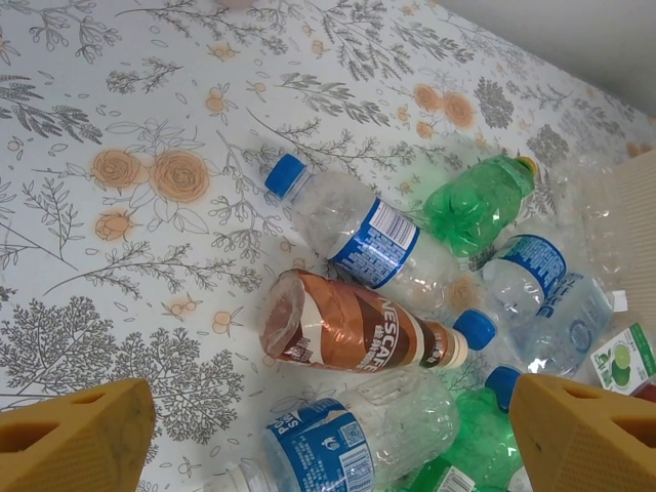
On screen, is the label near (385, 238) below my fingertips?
no
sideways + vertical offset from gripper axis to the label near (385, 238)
1.6 inches right, then 1.7 inches down
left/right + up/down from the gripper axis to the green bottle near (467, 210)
4.2 inches right, then 1.5 inches down
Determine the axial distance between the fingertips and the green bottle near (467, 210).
8.9 inches
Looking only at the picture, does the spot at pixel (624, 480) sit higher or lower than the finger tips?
lower
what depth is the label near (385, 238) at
11.1 inches
